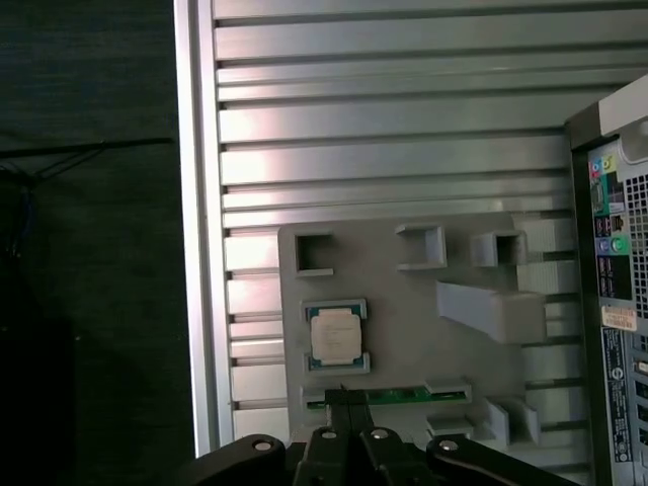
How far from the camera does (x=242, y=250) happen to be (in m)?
0.373

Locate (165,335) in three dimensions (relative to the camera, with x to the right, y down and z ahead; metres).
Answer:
(-0.468, 0.265, 1.197)

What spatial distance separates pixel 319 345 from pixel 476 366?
14.7 cm

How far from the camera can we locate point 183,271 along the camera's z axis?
47.62 inches

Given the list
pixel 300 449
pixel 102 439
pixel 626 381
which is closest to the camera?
pixel 300 449

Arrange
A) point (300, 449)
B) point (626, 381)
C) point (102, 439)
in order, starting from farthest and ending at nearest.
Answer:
point (102, 439) > point (626, 381) > point (300, 449)

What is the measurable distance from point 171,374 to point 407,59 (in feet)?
3.664

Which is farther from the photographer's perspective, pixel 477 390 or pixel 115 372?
pixel 115 372

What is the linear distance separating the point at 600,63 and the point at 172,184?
111.2 cm

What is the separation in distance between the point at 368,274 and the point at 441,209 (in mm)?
94

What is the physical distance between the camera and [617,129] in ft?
1.011

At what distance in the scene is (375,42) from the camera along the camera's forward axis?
0.381 m

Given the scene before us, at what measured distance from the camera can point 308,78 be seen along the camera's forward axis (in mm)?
380

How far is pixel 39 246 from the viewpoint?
1.207m

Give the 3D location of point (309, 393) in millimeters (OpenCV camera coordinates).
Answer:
(-11, 126, 346)

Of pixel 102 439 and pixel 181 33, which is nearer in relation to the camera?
pixel 181 33

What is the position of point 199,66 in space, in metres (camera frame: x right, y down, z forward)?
(-0.117, -0.173, 0.383)

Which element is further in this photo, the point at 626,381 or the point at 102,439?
the point at 102,439

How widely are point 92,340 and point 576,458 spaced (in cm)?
124.1

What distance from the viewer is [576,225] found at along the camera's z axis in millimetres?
360

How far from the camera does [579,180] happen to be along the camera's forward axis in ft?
1.183

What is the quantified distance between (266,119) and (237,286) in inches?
6.21

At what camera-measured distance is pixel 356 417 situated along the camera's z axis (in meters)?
0.135
